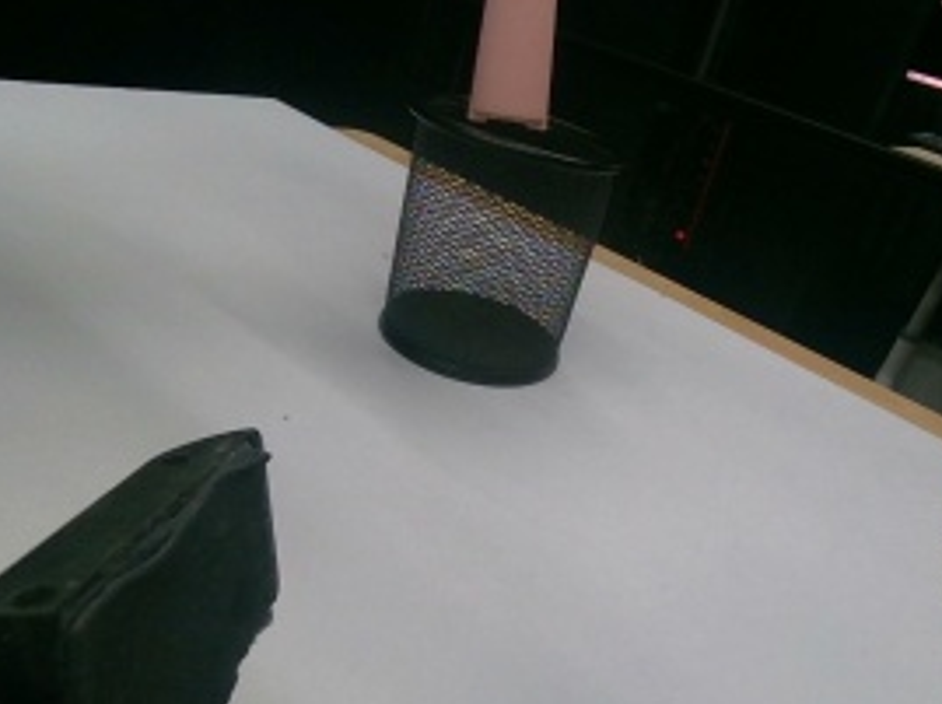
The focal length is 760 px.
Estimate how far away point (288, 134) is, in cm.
57.0
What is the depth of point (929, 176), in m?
1.048
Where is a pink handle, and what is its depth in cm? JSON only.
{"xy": [513, 50], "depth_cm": 28.0}
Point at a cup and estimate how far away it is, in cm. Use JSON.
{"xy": [492, 264], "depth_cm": 29.4}
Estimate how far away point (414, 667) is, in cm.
18.5
